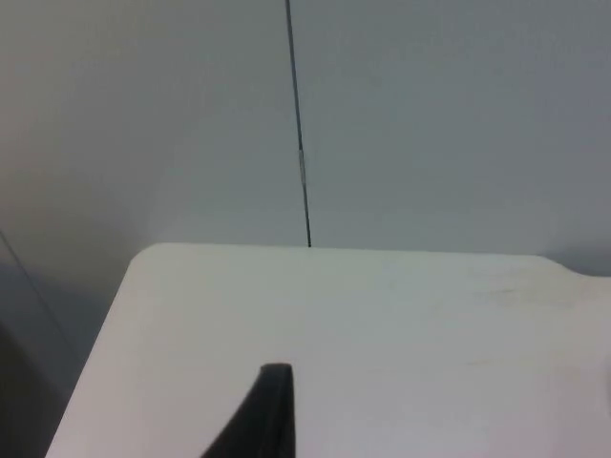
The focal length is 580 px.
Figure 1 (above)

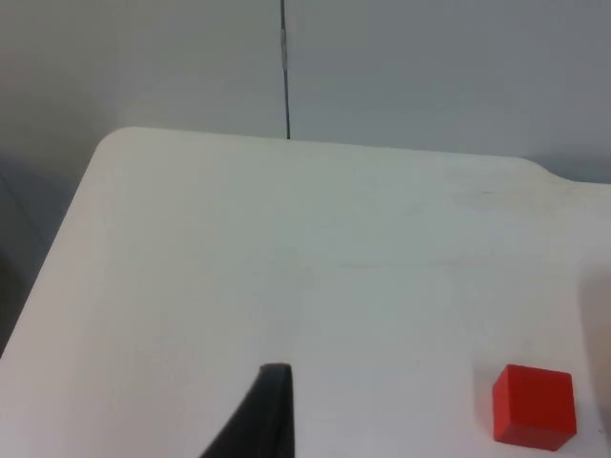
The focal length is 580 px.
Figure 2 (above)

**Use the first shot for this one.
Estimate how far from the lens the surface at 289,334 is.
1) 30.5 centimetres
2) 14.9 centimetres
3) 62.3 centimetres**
3

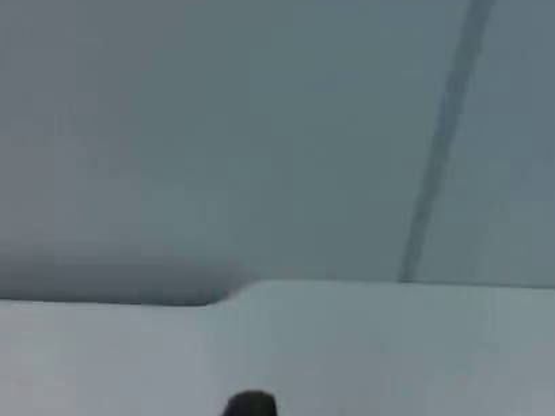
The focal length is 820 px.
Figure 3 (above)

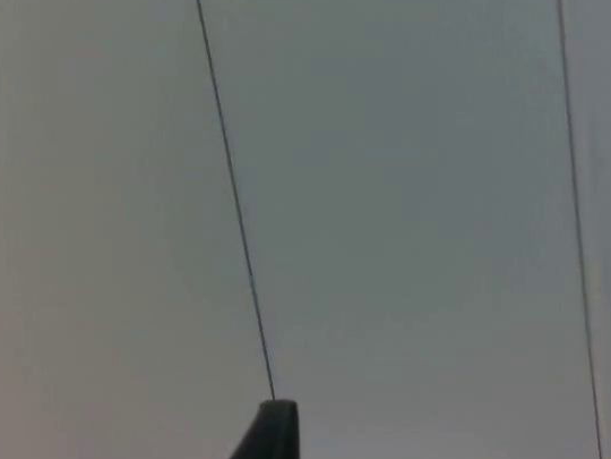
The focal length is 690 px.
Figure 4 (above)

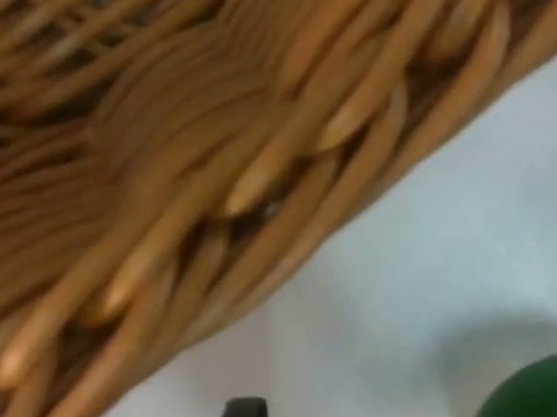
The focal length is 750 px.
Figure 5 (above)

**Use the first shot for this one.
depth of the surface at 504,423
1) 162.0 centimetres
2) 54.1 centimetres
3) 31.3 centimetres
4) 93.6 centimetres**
2

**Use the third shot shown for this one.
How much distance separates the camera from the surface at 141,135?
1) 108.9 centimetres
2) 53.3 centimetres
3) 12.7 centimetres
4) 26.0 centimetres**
2

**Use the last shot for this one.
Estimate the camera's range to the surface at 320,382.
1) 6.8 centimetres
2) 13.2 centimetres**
2

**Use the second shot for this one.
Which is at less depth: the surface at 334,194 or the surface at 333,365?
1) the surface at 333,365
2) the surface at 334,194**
1

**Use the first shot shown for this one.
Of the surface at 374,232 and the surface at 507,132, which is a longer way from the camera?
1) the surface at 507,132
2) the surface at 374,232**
2

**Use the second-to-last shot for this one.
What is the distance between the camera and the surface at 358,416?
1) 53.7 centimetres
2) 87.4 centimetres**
2

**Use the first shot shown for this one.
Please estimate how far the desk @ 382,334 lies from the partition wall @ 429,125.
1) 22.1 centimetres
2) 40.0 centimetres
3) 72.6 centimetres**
1

